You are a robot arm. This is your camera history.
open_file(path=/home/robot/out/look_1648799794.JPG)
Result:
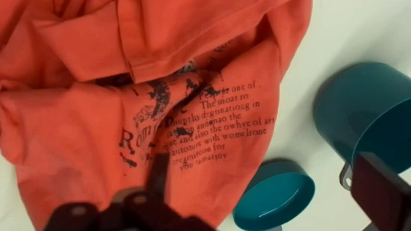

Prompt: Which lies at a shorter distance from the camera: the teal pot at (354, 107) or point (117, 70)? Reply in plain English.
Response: I'd say point (117, 70).

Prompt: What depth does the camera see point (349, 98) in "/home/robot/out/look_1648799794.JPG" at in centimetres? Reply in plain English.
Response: Looks like 38.3 cm.

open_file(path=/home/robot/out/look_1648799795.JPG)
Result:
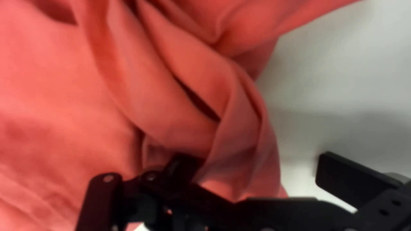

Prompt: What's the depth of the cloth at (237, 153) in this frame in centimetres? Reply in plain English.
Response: The camera is 12.2 cm from the cloth at (237, 153).

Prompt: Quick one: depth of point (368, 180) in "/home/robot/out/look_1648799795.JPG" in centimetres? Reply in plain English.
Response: It's roughly 9.8 cm from the lens.

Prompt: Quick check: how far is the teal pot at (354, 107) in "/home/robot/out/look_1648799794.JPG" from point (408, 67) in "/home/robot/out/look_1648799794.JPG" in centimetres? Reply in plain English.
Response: approx 12.3 cm

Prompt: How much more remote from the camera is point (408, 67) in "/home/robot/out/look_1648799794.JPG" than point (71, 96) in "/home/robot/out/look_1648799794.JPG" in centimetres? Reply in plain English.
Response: 18.2 cm.

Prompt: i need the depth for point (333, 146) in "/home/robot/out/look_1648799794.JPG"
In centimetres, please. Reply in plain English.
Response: Approximately 41.3 cm.

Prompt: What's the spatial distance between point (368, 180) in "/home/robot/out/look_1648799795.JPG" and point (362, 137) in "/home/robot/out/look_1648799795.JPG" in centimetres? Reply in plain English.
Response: 4.2 cm

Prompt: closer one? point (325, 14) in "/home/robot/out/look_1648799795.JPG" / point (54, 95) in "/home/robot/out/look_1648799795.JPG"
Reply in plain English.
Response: point (325, 14) in "/home/robot/out/look_1648799795.JPG"

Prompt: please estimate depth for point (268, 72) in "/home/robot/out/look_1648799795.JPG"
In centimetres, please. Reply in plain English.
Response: Point (268, 72) in "/home/robot/out/look_1648799795.JPG" sits about 12.6 cm away.

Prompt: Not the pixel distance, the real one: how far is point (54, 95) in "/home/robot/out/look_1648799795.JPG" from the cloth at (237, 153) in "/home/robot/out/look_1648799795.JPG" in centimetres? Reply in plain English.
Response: Approximately 10.7 cm.

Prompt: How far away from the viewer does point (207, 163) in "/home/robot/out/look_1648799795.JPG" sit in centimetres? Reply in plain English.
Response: Somewhere near 11.7 cm.

